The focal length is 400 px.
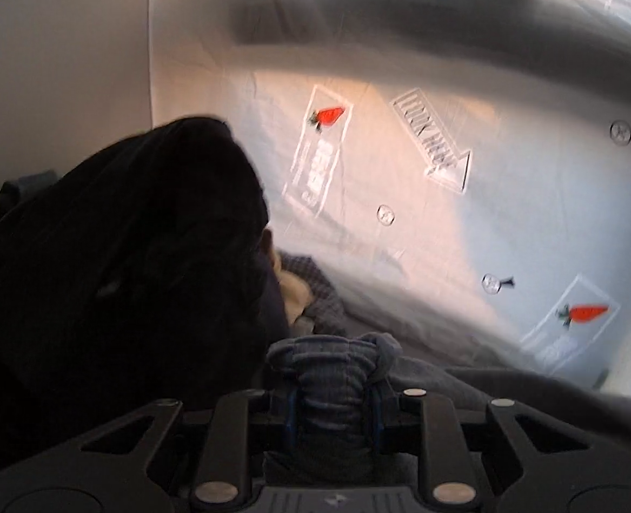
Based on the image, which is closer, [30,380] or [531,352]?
[30,380]

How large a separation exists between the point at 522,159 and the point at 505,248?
12.5 cm

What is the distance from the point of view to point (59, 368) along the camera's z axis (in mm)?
320

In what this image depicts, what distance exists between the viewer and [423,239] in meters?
0.584

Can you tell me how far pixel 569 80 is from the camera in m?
0.374

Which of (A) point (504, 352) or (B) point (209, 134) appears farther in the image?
(A) point (504, 352)

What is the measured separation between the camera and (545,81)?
1.292 ft

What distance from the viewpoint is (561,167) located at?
0.416 m

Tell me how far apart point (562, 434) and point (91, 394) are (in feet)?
1.266

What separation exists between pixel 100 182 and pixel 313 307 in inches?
15.25

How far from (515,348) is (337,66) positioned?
20.46 inches

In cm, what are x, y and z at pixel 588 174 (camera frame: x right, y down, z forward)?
(33.1, -10.4, 39.4)

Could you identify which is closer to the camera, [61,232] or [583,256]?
[61,232]

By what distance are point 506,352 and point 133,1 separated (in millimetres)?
898

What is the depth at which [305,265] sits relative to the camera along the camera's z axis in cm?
71.6

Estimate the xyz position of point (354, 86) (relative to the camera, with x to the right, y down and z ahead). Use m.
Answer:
(0.059, -0.262, 0.571)

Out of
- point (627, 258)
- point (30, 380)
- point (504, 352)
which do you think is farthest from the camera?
point (504, 352)

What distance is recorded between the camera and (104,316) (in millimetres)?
337

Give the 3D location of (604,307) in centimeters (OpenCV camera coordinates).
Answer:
(38.3, 6.5, 42.3)

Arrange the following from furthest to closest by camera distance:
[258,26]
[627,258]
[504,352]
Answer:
[258,26] → [504,352] → [627,258]

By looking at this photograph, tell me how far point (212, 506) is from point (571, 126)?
510 mm

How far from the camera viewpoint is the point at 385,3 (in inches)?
19.32

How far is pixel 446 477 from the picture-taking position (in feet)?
0.193
